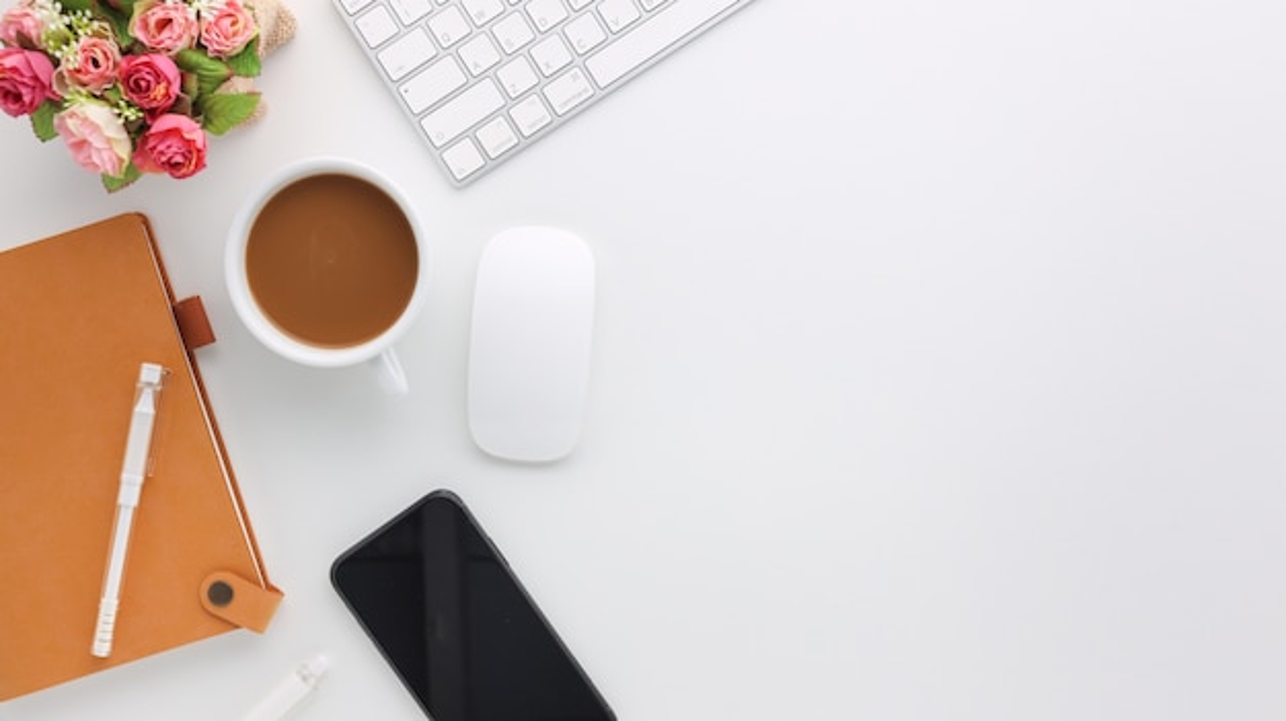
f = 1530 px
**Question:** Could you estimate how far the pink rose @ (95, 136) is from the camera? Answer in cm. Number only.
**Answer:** 63.7

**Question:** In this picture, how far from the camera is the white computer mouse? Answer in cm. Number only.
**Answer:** 72.7

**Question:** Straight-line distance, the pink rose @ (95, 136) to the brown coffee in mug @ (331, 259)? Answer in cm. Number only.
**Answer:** 11.4

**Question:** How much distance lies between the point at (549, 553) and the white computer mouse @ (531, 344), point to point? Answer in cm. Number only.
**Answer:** 10.6

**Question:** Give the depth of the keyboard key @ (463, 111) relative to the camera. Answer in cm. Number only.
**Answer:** 72.8

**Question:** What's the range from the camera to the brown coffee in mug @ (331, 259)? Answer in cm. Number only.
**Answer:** 69.4

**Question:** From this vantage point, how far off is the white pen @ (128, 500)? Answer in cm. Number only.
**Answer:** 72.1

